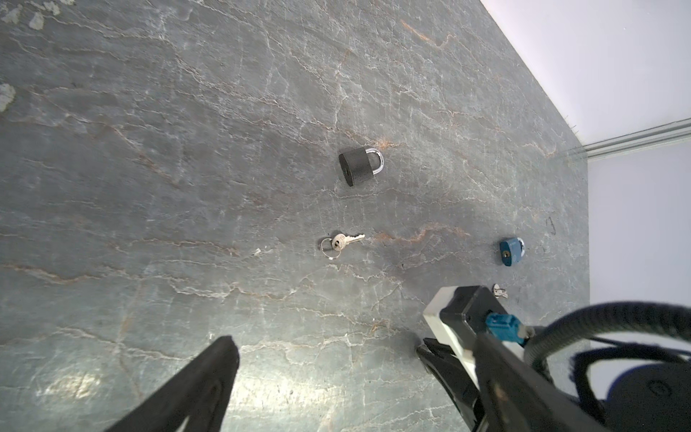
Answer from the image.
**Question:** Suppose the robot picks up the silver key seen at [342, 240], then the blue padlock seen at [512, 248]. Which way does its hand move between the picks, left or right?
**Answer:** right

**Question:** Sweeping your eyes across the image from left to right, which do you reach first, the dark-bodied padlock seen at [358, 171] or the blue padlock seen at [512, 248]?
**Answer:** the dark-bodied padlock

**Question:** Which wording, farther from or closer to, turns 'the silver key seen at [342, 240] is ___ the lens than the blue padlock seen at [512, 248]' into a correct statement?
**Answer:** closer to

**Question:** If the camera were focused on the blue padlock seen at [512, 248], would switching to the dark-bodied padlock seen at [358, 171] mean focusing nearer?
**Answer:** yes

